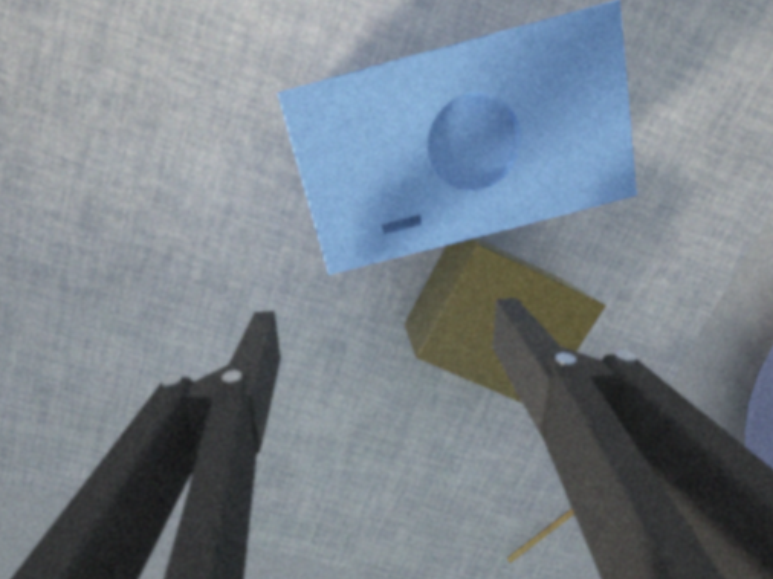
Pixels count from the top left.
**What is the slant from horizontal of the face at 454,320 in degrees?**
0°

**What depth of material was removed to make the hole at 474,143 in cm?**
0.5 cm

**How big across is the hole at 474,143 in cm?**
3.4 cm

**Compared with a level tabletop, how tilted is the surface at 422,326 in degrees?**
90°

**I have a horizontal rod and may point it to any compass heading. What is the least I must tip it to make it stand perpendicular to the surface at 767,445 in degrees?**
70°

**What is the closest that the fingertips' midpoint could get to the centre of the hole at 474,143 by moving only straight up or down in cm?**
6.9 cm

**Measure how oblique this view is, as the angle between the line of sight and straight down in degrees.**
18°

